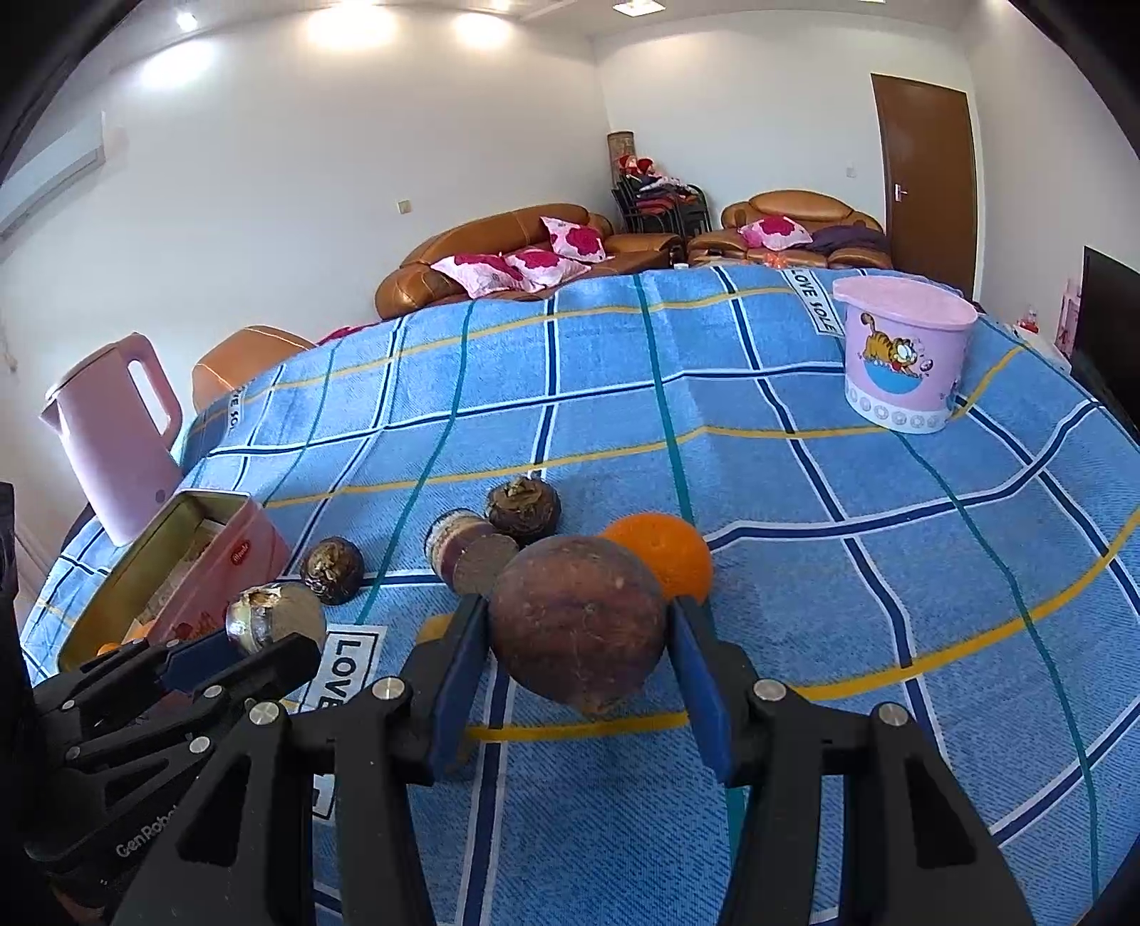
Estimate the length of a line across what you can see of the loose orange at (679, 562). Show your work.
Real size ~ 4.1 cm
Opposite edges: (629, 515), (709, 590)
Size in the image = sqrt((709 - 629)**2 + (590 - 515)**2) = 110 px
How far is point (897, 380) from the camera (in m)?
0.21
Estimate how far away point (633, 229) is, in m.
3.35
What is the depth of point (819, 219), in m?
2.52
